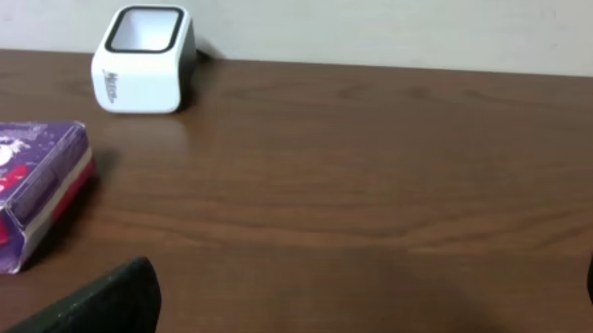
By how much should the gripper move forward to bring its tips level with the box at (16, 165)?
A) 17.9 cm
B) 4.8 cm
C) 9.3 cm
A
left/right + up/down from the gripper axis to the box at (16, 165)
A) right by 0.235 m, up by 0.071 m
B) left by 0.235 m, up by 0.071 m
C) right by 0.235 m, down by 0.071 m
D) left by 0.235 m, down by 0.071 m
D
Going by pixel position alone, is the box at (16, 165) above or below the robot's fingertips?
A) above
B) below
A
